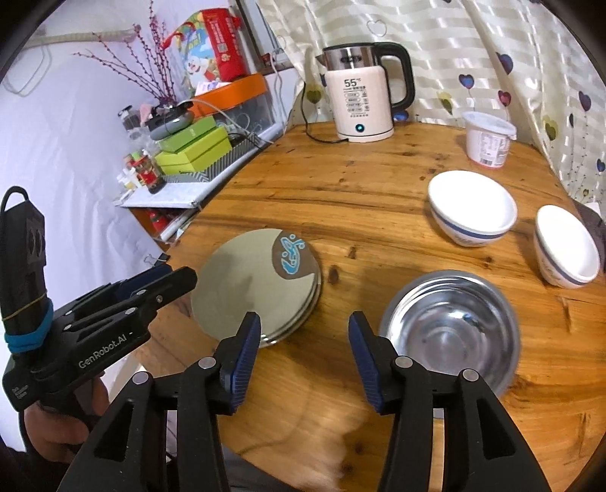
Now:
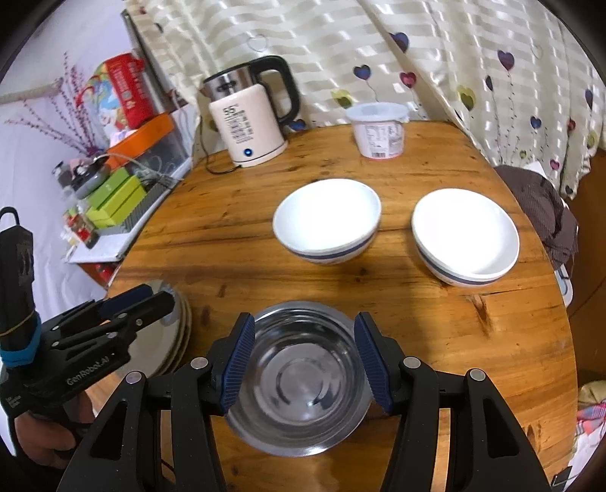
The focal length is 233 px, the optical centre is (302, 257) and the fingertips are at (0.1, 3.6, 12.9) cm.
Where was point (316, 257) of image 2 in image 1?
[467, 233]
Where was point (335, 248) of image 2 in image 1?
[479, 231]
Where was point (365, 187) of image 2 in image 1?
[500, 187]
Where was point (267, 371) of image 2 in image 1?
[415, 337]
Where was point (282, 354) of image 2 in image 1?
[430, 322]
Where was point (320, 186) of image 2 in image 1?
[462, 175]
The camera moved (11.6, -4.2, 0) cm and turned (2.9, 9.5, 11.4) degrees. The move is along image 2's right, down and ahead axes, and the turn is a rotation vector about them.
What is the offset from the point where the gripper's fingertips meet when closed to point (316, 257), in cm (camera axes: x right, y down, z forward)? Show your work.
In image 1: (467, 233)
Lens distortion: too large to triangulate
Depth by eye ≈ 21.0 cm
Right of the camera = (x − centre x) × depth ÷ focal length = (316 − 302) × 21.0 ÷ 233 = 1.3 cm
Down from the camera = (y − centre y) × depth ÷ focal length = (257 − 257) × 21.0 ÷ 233 = 0.0 cm
From the fingertips = (right, down, depth) − fingertips = (1.3, 0.0, 21.0) − (0.1, 3.6, 12.9) = (1.2, -3.6, 8.1) cm
Would the fingertips close on that exact spot? no
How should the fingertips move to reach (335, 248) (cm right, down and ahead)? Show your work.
In image 1: (479, 231)
Lens distortion: too large to triangulate
Depth by eye ≈ 19.9 cm
Right of the camera = (x − centre x) × depth ÷ focal length = (335 − 302) × 19.9 ÷ 233 = 2.8 cm
Down from the camera = (y − centre y) × depth ÷ focal length = (248 − 257) × 19.9 ÷ 233 = -0.8 cm
From the fingertips = (right, down, depth) − fingertips = (2.8, -0.8, 19.9) − (0.1, 3.6, 12.9) = (2.7, -4.4, 7.0) cm
Would the fingertips close on that exact spot? no
